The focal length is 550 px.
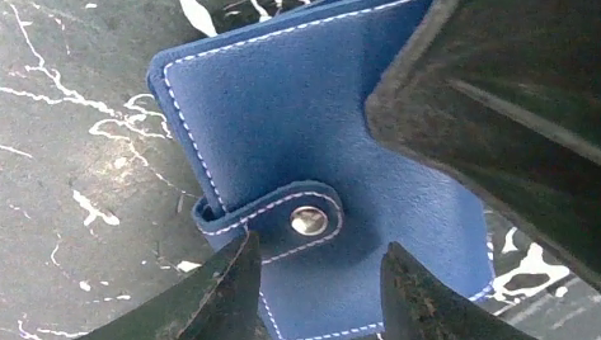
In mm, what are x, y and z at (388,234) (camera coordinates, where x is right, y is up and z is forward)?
(25, -19, 158)

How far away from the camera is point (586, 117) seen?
0.079 metres

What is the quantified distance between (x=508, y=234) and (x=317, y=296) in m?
0.071

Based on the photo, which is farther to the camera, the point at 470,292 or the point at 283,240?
the point at 470,292

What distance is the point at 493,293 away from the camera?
20.1 centimetres

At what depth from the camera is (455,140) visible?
4.36 inches

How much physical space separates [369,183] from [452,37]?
59 millimetres

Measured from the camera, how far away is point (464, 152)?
4.36 inches

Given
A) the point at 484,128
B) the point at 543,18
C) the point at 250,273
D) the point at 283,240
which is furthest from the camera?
the point at 283,240

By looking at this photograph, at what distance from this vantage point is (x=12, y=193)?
0.162 meters

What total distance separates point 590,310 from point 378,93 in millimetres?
152

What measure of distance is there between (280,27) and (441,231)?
76mm

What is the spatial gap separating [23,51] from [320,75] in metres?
0.075

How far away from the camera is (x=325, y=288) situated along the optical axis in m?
0.166

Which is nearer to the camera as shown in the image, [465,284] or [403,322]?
[403,322]

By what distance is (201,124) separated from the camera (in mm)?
135

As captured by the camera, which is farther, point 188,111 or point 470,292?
point 470,292

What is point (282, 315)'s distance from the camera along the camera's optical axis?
6.66 inches

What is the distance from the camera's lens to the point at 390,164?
0.145m

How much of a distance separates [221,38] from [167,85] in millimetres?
17

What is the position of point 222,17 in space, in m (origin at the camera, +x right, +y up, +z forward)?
(-0.019, 0.039, 0.140)

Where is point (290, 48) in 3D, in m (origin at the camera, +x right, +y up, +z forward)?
(-0.002, 0.028, 0.127)

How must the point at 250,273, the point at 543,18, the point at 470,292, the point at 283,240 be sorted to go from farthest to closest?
the point at 470,292 → the point at 283,240 → the point at 250,273 → the point at 543,18
